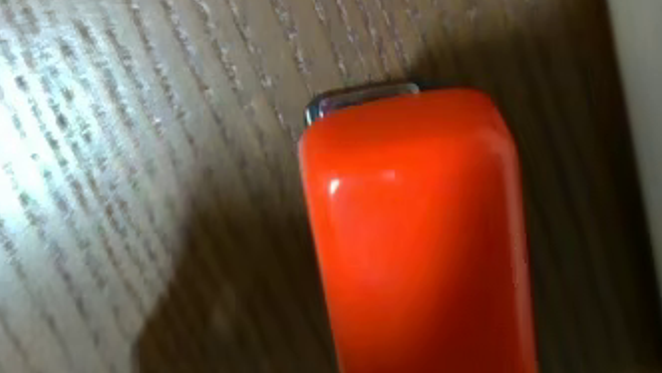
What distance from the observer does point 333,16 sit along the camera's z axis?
3.68 inches

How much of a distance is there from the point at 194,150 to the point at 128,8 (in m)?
0.022

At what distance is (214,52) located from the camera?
94mm

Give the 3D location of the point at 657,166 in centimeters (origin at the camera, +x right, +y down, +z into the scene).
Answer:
(4.6, -0.3, 9.1)

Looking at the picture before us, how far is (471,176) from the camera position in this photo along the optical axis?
0.060m

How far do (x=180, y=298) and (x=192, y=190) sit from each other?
1.8 cm

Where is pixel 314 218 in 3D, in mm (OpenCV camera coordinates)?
(-2, 3, 62)

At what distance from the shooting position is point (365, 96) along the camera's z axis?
95 mm

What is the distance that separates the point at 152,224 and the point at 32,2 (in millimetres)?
36

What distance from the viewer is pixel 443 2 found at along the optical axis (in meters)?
0.093

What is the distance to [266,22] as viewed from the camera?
9.3 cm

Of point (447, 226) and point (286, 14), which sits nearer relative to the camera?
point (447, 226)

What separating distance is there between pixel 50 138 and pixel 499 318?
0.227 feet

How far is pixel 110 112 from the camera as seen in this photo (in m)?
0.095

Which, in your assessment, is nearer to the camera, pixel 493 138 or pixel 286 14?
pixel 493 138

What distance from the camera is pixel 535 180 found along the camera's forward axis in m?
0.100

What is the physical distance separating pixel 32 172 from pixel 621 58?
86mm

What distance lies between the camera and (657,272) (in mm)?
99

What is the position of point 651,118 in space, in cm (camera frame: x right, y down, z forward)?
(4.4, -0.9, 8.8)

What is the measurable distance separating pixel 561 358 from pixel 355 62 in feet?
0.198
